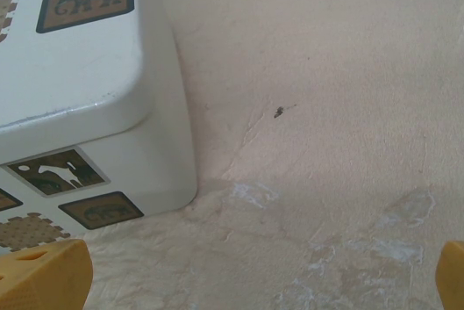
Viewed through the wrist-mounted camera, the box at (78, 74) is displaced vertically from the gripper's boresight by 1.5 inches up.
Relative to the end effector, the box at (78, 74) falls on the left.
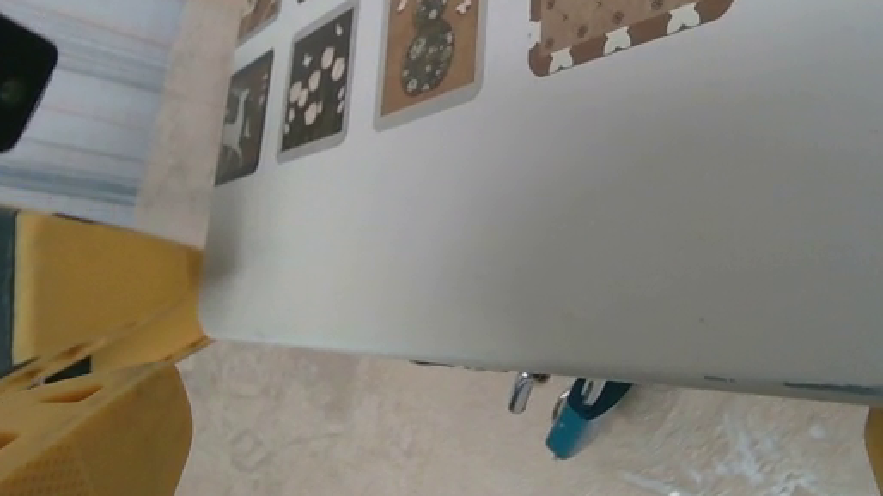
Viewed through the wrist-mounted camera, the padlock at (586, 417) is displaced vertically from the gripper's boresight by 3.3 inches down.
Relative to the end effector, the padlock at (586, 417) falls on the right.
